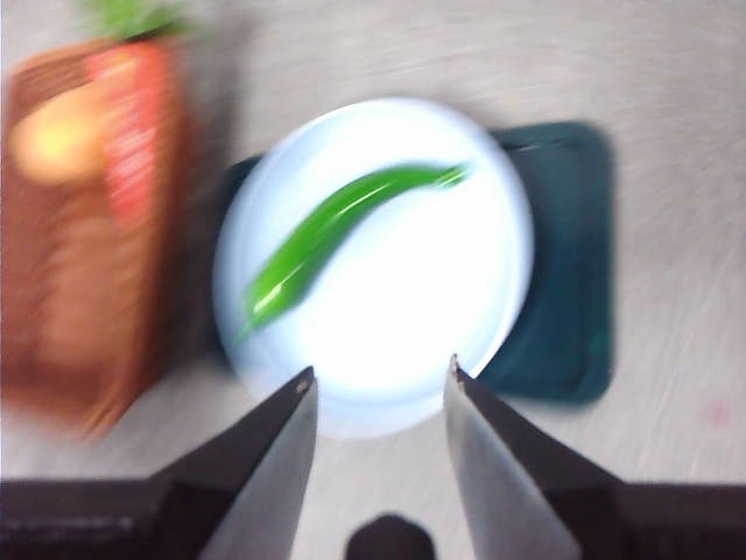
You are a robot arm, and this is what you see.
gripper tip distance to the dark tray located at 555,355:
18 cm
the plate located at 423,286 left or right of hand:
Right
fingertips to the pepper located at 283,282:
21 cm
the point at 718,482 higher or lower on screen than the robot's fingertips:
Lower
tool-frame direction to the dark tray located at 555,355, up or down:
Down
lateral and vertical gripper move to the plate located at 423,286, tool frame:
Right 2 cm, down 5 cm
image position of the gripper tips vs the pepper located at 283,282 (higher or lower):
Lower
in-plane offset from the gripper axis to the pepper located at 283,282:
Left 6 cm, down 5 cm
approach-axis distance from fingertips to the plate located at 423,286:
19 cm
